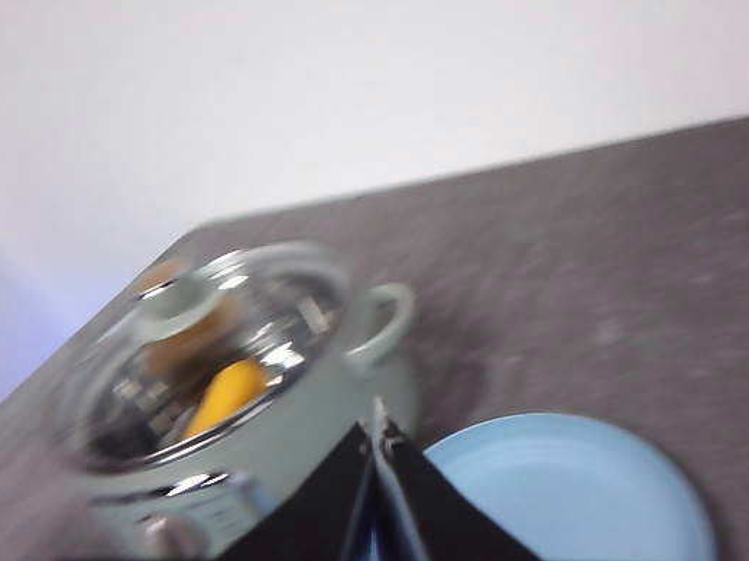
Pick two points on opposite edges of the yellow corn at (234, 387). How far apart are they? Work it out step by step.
Actual span ≈ 6.3 cm
Endpoints: (194, 415), (262, 369)
Apparent span = √((262 − 194)² + (415 − 369)²) = 82 px
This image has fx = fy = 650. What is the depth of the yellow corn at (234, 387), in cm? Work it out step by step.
Depth = focal length × actual span ÷ apparent span = 650 × 6.3 ÷ 82 = 49.9 cm
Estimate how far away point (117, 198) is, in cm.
115.0
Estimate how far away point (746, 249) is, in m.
0.51
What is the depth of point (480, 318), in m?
0.58
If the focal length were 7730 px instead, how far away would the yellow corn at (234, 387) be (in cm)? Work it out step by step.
Depth = focal length × actual span ÷ apparent span = 7730 × 6.3 ÷ 82 = 593.9 cm
